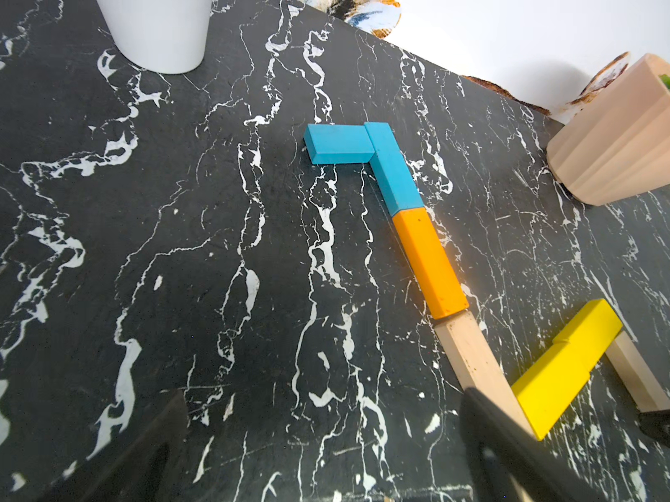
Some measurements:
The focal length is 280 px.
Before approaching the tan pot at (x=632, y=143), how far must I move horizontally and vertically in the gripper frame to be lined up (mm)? 330 mm to the right, then 42 mm up
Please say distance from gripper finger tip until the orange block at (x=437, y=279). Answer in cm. 15.5 cm
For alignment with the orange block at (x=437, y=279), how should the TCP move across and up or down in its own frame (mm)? 88 mm to the right, then 35 mm down
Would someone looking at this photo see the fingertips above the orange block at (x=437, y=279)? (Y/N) N
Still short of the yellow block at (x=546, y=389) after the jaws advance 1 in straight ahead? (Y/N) Y
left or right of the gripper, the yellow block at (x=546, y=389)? right
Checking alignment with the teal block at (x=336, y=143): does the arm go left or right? right
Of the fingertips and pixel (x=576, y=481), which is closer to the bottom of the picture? pixel (x=576, y=481)
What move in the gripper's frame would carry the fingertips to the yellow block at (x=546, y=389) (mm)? 168 mm to the right, then 101 mm down, then 81 mm forward
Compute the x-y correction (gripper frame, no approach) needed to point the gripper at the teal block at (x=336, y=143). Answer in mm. 10 mm to the right, then 51 mm up
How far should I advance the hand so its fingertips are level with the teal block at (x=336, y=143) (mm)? 189 mm
